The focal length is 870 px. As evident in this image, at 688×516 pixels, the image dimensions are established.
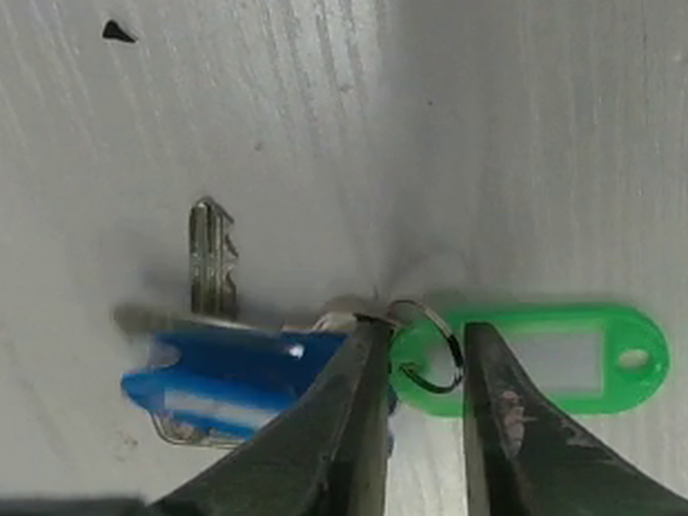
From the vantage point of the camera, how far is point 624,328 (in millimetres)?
141

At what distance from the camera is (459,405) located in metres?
0.157

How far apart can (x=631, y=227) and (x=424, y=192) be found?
0.109ft

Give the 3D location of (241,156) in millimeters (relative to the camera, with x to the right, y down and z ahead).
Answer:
(-16, -16, 139)

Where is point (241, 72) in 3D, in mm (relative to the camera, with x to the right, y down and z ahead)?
(-15, -28, 131)

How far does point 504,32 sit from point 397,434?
0.080m

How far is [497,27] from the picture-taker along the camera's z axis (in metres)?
0.121

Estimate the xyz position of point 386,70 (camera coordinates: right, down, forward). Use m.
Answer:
(0.006, -0.028, 0.127)

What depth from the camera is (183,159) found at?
0.141 m

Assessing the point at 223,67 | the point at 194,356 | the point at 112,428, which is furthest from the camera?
the point at 112,428

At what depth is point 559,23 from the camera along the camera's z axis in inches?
4.67

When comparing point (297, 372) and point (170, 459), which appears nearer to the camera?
point (297, 372)

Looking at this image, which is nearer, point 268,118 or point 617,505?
point 617,505

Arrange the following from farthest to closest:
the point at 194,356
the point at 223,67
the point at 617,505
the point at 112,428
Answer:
the point at 112,428 > the point at 194,356 > the point at 223,67 > the point at 617,505

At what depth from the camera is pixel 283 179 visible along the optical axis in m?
0.139

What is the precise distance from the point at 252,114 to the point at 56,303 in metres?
0.054

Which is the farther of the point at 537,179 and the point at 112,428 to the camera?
the point at 112,428

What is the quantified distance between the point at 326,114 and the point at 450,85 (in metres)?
0.020

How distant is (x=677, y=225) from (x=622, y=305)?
0.057 ft

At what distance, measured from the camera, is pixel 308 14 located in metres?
0.125

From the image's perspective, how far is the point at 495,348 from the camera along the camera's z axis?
5.00 inches

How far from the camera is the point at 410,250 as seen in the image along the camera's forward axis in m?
0.142
